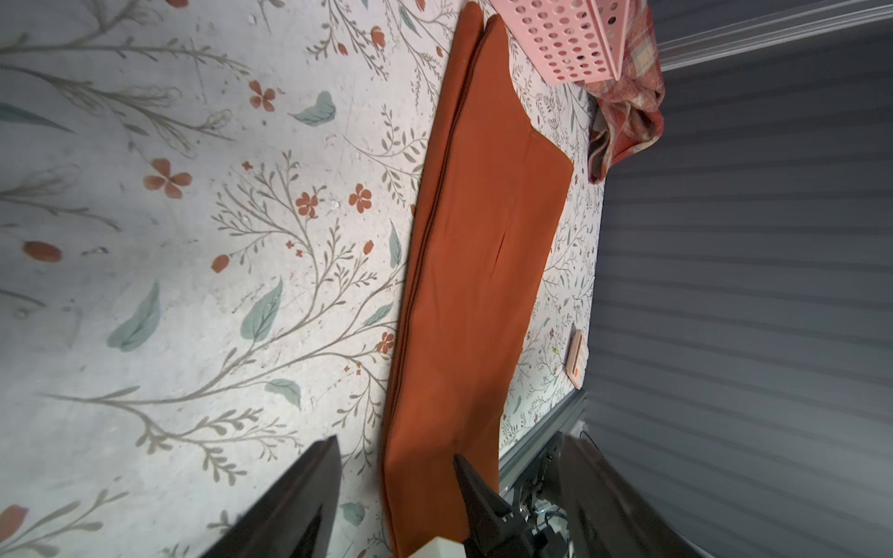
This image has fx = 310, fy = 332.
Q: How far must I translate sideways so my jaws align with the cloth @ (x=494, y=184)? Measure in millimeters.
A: right 49 millimetres
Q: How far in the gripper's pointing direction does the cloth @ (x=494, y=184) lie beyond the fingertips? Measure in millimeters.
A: 255 millimetres
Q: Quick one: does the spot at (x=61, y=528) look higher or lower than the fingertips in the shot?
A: lower
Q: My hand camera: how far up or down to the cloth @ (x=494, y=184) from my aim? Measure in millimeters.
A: up 25 millimetres
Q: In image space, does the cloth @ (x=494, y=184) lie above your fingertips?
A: yes
